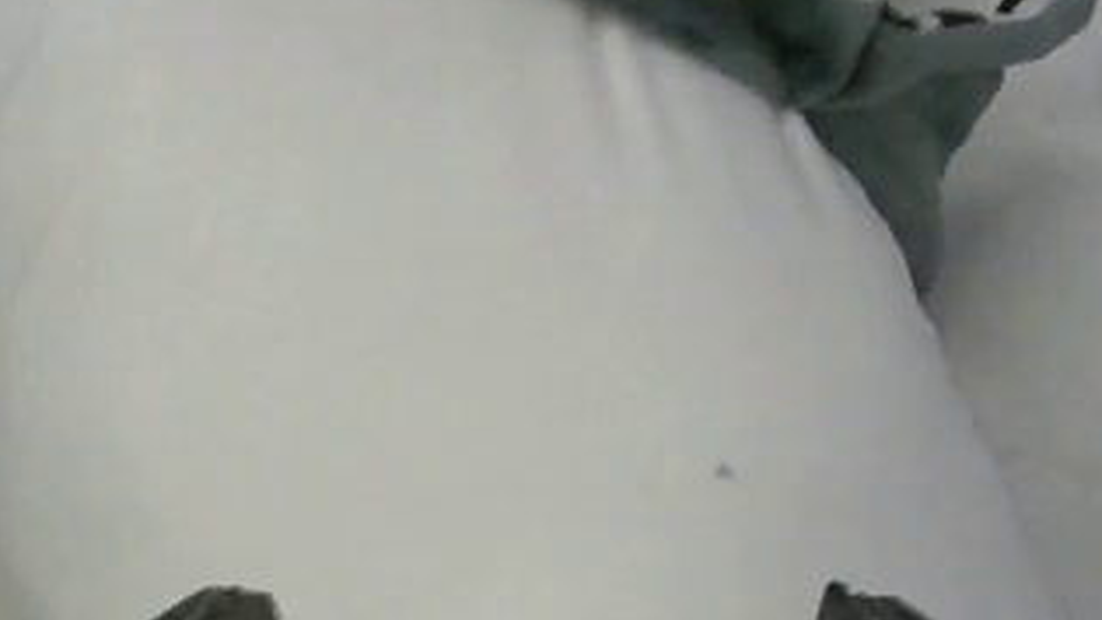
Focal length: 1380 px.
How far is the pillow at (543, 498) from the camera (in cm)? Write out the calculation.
Real span ≈ 24.0 cm
Opposite edges: (41, 609), (960, 406)
Span in the image = √((960 - 41)² + (609 - 406)²) = 941 px
Distance from the camera = focal length × real span / span in the image = 1380 × 24.0 / 941 = 35.2 cm
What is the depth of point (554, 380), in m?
0.323
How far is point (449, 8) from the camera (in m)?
0.354
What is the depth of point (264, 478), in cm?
33.5
